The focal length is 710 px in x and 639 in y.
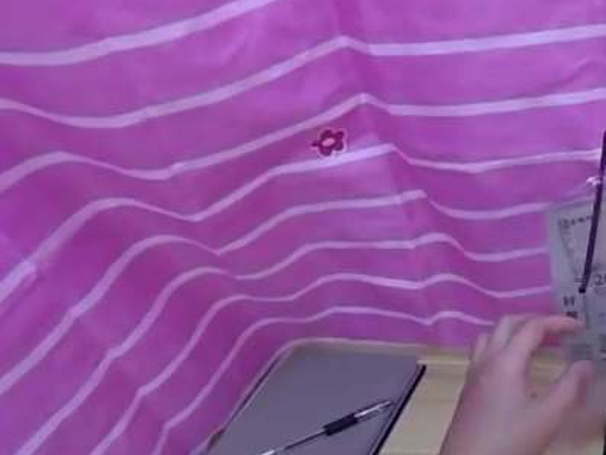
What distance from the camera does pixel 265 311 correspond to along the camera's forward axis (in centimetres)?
77.7

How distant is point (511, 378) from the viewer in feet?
1.508

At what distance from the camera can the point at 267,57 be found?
0.590m

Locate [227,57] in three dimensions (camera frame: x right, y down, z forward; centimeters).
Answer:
(-4.5, -12.8, 56.8)

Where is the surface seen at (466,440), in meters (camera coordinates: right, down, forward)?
(0.098, 0.151, 0.447)

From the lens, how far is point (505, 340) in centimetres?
48.3

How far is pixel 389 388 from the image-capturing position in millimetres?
706

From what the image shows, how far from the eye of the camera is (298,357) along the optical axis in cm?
81.5

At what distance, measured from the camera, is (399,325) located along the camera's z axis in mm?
780

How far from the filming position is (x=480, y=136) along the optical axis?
570 millimetres

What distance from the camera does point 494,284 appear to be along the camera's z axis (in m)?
0.680
